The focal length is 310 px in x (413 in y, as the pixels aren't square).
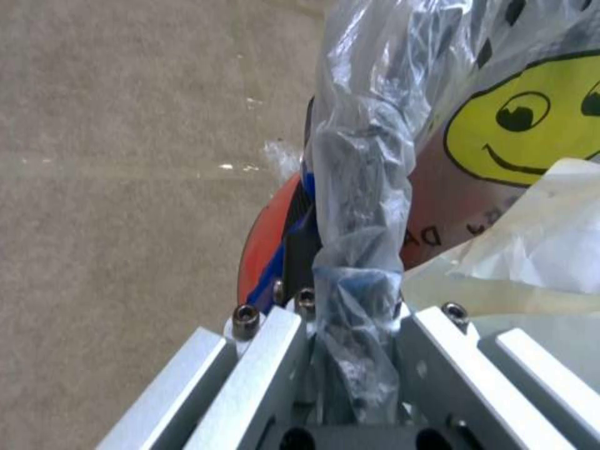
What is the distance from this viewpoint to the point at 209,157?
649mm

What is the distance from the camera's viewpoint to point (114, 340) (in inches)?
17.29

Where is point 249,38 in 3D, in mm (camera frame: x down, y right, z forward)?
(-410, -147, 899)

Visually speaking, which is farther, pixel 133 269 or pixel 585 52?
pixel 133 269

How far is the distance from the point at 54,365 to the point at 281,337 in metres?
0.468

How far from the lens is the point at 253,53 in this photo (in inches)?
34.40

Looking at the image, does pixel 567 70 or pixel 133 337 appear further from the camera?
pixel 133 337

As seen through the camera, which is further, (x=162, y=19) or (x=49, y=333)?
(x=162, y=19)

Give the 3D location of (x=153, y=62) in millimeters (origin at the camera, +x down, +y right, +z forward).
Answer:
(-283, -342, 711)

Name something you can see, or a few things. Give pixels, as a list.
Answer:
- crinkled clear liner (360, 187)

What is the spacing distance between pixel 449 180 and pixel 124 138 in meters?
0.600

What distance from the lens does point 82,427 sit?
385 millimetres

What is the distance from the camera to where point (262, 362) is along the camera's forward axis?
0.075 m

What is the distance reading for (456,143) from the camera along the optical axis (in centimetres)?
18.9

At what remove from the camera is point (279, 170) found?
68.3cm

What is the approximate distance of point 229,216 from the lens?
60.4 cm

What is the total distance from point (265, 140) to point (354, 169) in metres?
0.655

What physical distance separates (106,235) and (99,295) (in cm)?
8.2
